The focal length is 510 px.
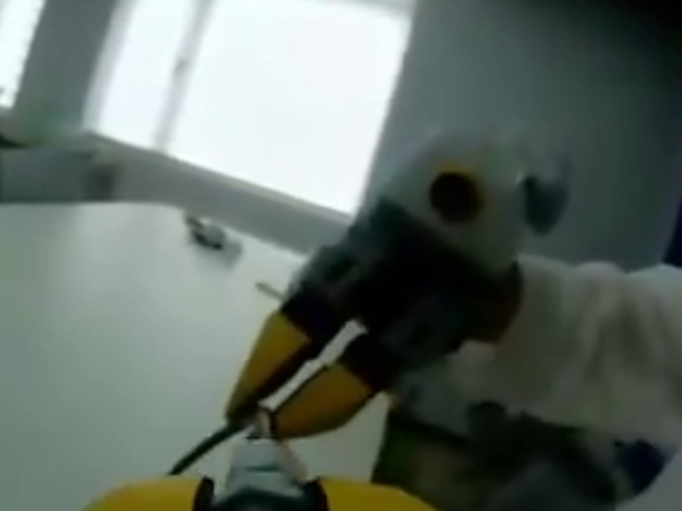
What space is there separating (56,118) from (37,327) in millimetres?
2494

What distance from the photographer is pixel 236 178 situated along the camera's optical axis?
8.298ft

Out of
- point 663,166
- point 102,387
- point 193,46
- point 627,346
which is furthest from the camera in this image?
point 193,46

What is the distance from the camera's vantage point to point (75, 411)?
526 millimetres

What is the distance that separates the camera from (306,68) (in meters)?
2.40

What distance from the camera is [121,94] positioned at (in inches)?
101.33

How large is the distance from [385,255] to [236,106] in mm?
2425

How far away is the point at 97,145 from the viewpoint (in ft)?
8.60

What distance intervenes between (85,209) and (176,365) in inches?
41.09

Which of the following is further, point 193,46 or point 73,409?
point 193,46

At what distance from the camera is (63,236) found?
118.7cm

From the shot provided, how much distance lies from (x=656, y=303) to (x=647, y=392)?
0.198 feet

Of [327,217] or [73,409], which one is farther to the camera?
[327,217]

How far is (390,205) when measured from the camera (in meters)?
0.26

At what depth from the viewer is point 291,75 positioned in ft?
7.95

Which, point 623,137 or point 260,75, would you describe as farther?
point 260,75

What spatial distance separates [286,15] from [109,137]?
1211 millimetres

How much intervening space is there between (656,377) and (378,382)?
22.3 centimetres

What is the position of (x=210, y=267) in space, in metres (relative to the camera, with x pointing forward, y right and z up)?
(1.405, -0.369, -0.034)

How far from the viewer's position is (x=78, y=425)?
19.72 inches

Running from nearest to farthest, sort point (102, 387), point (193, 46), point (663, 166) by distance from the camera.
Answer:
point (102, 387), point (663, 166), point (193, 46)

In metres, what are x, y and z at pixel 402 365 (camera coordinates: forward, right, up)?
(0.218, 0.028, -0.048)

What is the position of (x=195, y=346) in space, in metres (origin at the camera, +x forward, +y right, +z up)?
(0.845, -0.249, -0.159)
